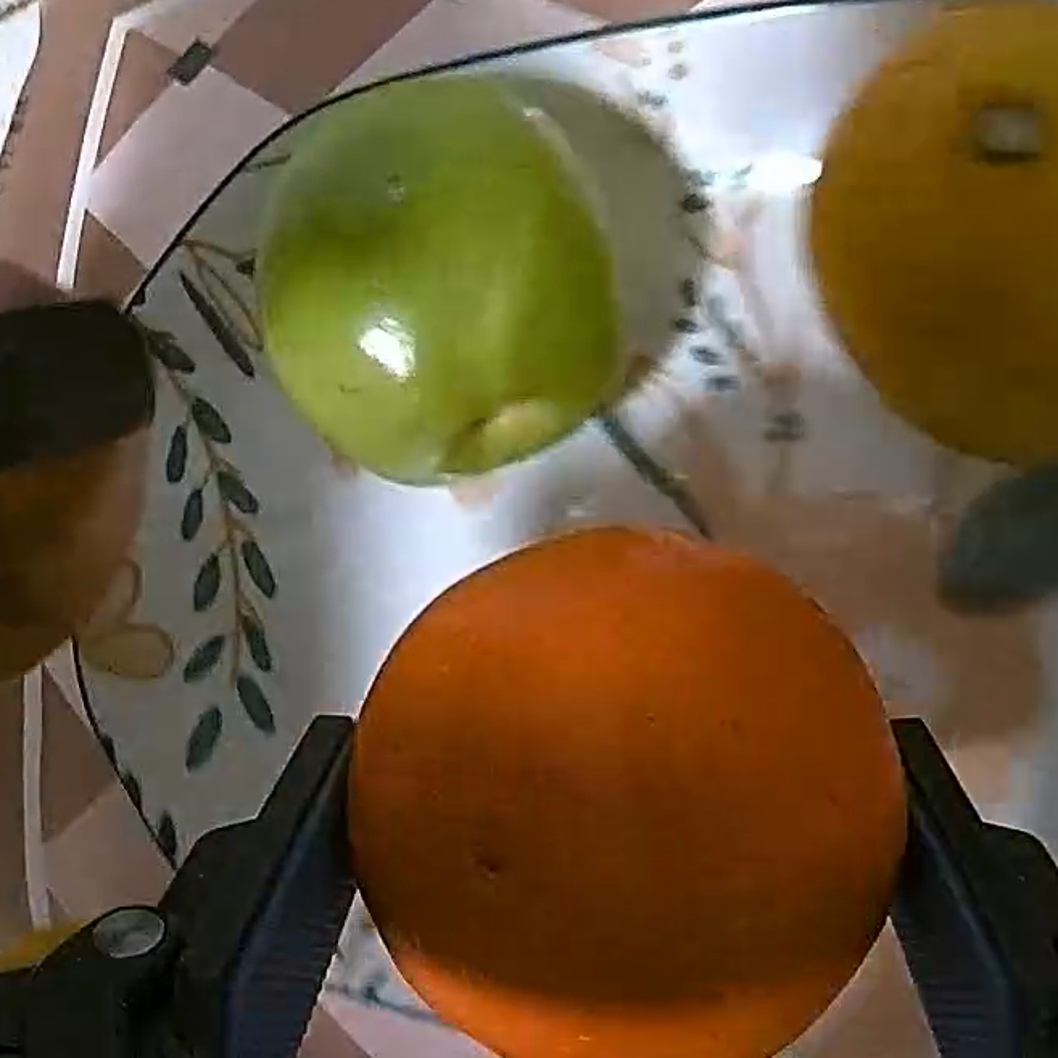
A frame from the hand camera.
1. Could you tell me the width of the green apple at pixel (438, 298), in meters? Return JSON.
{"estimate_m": 0.049}
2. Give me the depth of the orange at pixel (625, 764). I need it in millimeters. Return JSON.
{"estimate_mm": 82}
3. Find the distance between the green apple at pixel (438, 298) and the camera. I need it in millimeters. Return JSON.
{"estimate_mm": 122}
